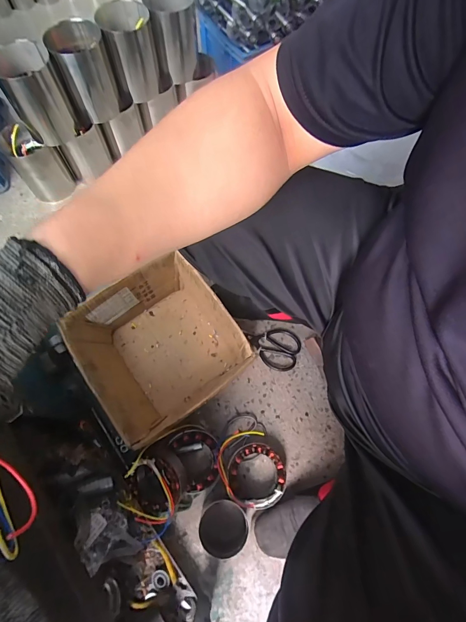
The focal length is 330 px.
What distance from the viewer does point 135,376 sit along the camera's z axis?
29.91 inches

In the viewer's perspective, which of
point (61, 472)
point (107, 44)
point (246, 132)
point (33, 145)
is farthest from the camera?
point (33, 145)

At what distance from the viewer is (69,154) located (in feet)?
2.840

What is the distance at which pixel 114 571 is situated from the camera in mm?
591

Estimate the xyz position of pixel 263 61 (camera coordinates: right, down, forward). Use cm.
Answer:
(2.5, -20.4, 27.0)

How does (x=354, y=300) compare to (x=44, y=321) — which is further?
(x=354, y=300)

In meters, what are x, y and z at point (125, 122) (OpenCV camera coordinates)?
(-0.288, -0.506, 0.886)

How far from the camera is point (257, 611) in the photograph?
612 mm

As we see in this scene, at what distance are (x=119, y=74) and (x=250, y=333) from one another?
74.2 centimetres

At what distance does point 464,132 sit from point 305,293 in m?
0.234

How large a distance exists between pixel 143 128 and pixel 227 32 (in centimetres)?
42.1

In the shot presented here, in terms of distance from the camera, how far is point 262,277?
396mm

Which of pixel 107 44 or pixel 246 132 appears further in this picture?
pixel 107 44

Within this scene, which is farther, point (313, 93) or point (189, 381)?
point (189, 381)

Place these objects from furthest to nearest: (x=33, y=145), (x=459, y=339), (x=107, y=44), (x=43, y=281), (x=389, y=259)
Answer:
(x=33, y=145)
(x=107, y=44)
(x=389, y=259)
(x=459, y=339)
(x=43, y=281)

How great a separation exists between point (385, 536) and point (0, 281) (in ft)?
1.209

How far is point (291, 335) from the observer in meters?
0.803

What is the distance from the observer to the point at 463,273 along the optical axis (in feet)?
0.737

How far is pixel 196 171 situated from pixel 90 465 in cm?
61.6

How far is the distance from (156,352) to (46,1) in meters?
1.487

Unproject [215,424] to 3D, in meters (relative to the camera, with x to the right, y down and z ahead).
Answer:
(-0.038, 0.249, 0.724)

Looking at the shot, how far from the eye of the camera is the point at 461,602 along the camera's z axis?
0.833ft

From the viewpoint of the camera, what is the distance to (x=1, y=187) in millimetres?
937
